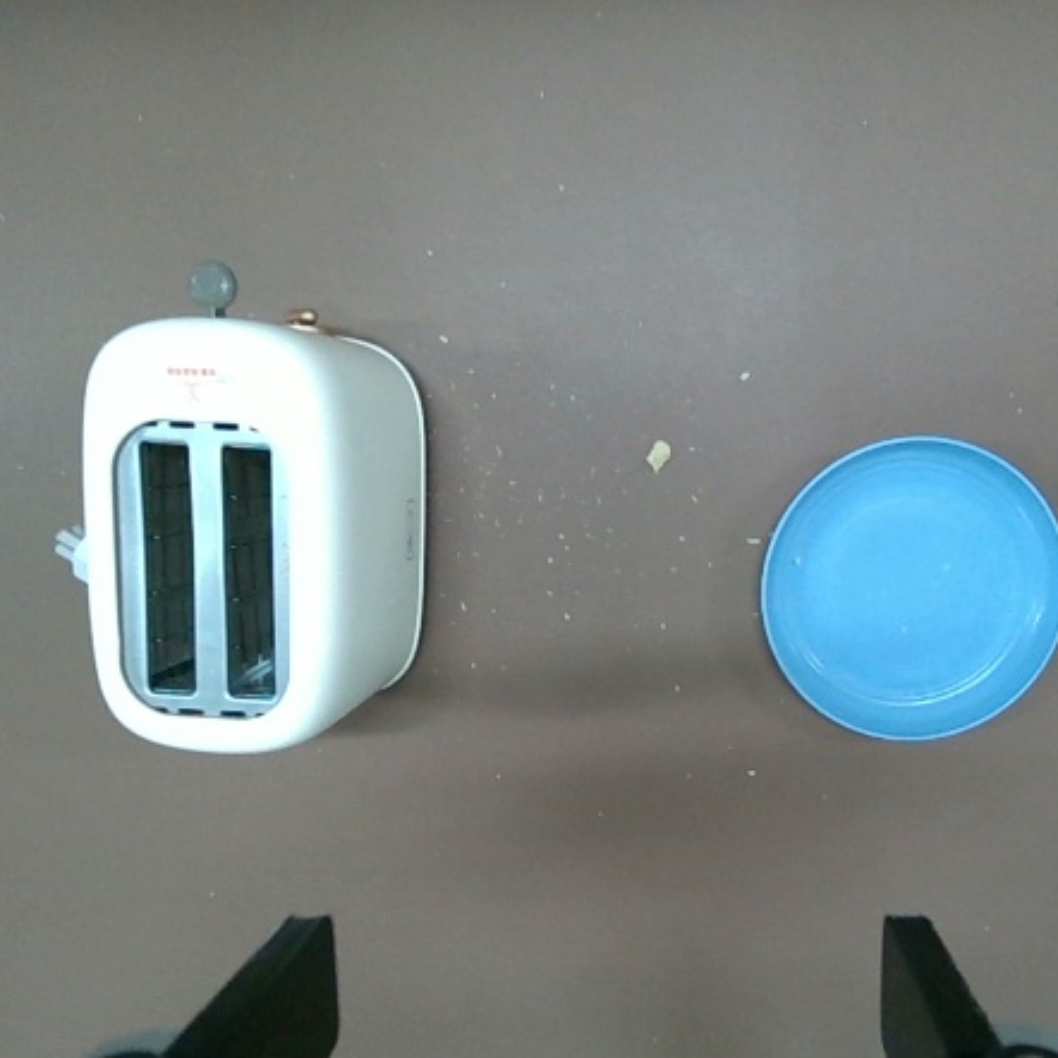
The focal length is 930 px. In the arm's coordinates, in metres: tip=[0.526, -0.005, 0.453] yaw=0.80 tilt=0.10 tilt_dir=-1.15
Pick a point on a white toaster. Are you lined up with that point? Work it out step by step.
White toaster: pixel (245, 549)
Going straight down, the gripper lands at: (682, 550)
Gap right in the image ~ -0.223 m
Gap up in the image ~ 0.026 m
Image right, in the arm's axes = (cos(yaw), sin(yaw)) = (cos(0.80), sin(0.80)) = (0.697, 0.717)
Image up, in the arm's axes = (-sin(yaw), cos(yaw)) = (-0.717, 0.697)
Move = gap right * image right + gap up * image up = -0.223 * (0.697, 0.717) + 0.026 * (-0.717, 0.697) = (-0.174, -0.142) m
New position = tip + move = (0.526, -0.005) + (-0.174, -0.142) = (0.352, -0.147) m
Distance to move = sqrt((-0.174)**2 + (-0.142)**2) = 0.225 m
Lined up (within 0.02 m)? 0.225 >= 0.02, so no
